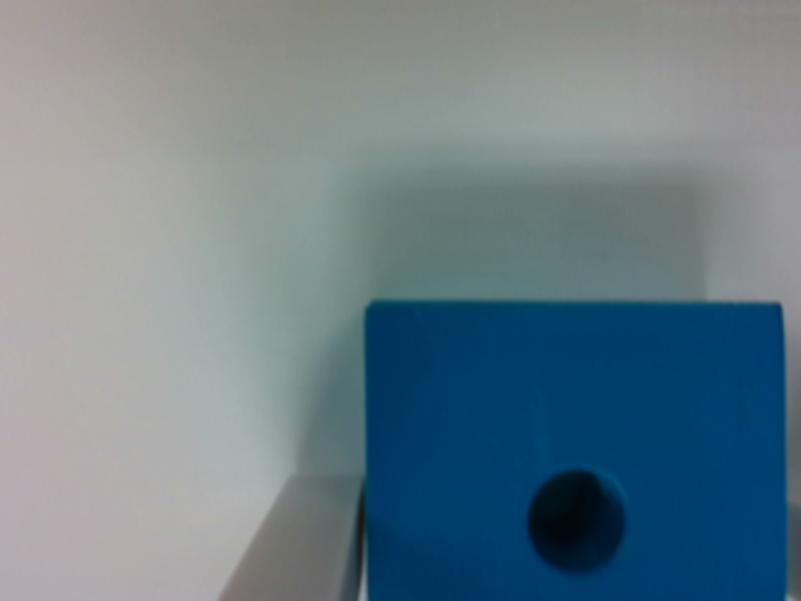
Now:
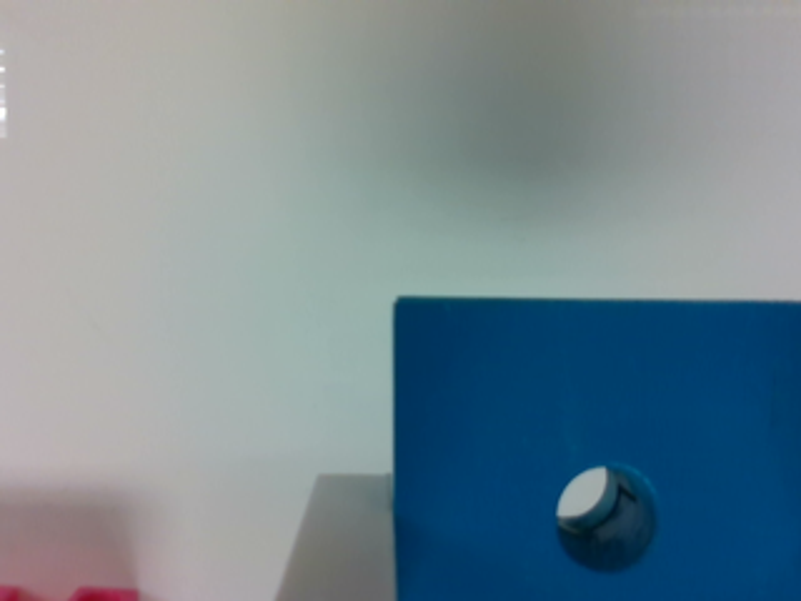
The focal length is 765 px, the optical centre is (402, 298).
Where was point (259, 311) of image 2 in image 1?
[174, 376]
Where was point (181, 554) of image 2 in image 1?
out of view
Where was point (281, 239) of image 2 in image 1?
[210, 257]
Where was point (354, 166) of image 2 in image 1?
[328, 138]
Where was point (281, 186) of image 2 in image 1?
[209, 172]
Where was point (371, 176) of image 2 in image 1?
[357, 155]
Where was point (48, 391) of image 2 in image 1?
out of view
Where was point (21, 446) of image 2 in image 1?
out of view
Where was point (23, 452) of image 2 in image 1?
out of view
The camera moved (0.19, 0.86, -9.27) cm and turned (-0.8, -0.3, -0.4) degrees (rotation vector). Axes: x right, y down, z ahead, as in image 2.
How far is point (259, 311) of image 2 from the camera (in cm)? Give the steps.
Match in image 1: (174, 376)
Lens distortion: small
Corrected for the turn = (174, 376) rotated by (0.8, 0.3, 0.4) degrees = (178, 364)
Shift in x = 178 − 259 = -81 px
Pixels from centre = 178 − 402 = -224 px
Depth = (focal length × move right − pixels from centre × move ahead) ÷ shift = (765 × 0.19 − (-224) × (-9.27)) ÷ (-81) = (145.35 − 2076.48) ÷ (-81) = -1931.13 ÷ (-81) = 23.8 cm
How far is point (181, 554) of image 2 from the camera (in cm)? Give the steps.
Match in image 1: out of view, so can't triangulate
Depth by eye ≈ 24.7 cm
